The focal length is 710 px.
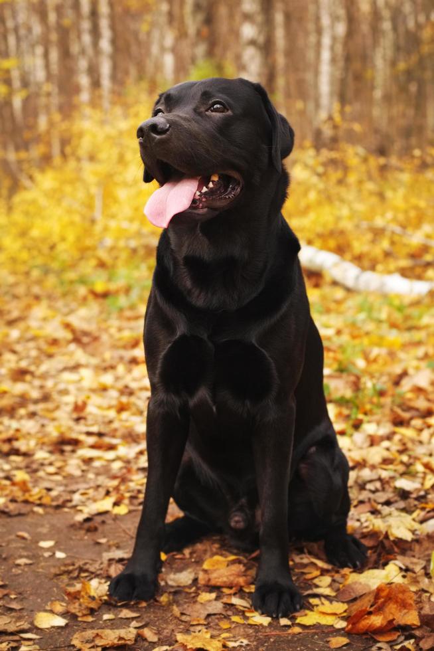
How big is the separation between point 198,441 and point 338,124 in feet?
24.0

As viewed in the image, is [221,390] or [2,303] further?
[2,303]

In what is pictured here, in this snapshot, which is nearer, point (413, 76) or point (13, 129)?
point (413, 76)

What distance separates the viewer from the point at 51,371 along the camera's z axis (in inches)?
235

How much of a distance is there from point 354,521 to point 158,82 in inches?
531

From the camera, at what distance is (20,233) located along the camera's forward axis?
11148 mm

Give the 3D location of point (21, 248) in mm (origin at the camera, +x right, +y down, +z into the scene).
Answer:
(-2986, -1171, 10875)

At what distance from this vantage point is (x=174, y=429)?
2.61 meters

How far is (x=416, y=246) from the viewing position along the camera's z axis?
775cm

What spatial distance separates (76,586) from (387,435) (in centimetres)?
207

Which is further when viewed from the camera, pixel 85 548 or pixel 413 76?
pixel 413 76

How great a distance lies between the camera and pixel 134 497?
3609 mm

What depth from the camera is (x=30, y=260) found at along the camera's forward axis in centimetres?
1091

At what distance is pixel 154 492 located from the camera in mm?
2604

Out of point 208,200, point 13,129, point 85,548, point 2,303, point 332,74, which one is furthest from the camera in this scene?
point 13,129

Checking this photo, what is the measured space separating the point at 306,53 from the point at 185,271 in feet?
53.6

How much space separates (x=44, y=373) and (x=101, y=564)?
3281 millimetres

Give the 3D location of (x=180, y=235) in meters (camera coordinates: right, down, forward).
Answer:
(-0.13, -0.33, 2.60)

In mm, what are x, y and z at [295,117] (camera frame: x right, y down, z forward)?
(1525, -4023, 13805)

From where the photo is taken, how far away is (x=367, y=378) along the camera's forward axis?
482cm

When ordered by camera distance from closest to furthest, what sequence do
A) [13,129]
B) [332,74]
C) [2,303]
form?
[2,303], [332,74], [13,129]

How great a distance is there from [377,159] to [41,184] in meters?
5.02

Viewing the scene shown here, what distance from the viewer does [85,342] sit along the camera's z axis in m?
6.70
